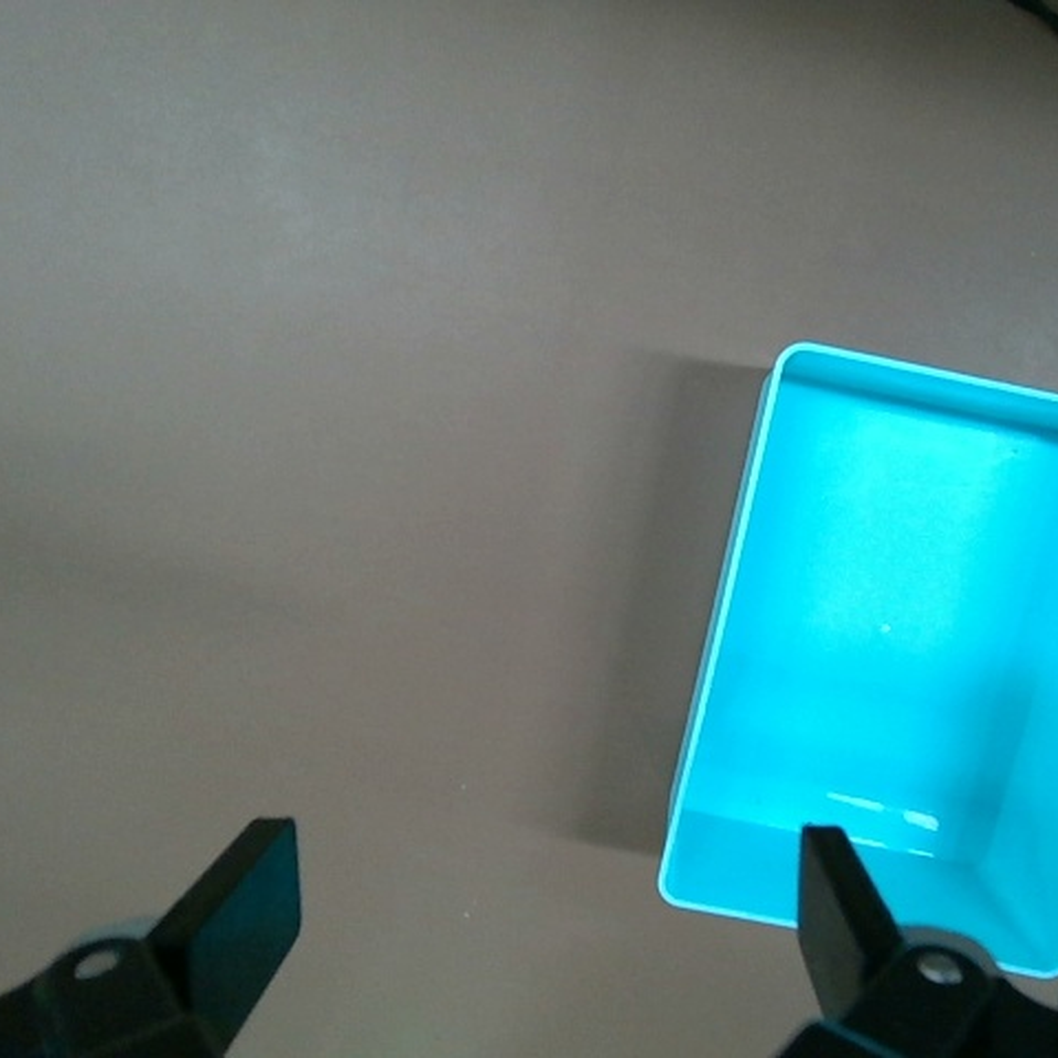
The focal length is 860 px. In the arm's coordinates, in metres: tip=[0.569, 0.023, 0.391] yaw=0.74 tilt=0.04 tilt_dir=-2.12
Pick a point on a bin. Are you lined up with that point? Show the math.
Bin: at (895, 620)
Going straight down, the gripper lands at: (615, 546)
Error right in the picture ≈ 0.182 m
Error up in the picture ≈ -0.050 m
Picture right, in the arm's axes = (cos(yaw), sin(yaw)) = (cos(0.74), sin(0.74)) = (0.738, 0.674)
Picture up, in the arm's axes = (-sin(yaw), cos(yaw)) = (-0.674, 0.738)
Move = error right * picture right + error up * picture up = 0.182 * (0.738, 0.674) + (-0.050) * (-0.674, 0.738) = (0.168, 0.086) m
New position = tip + move = (0.569, 0.023) + (0.168, 0.086) = (0.737, 0.109) m
Distance to move = sqrt(0.168^2 + 0.086^2) = 0.189 m
Lined up (within 0.02 m)? 0.189 >= 0.02, so no
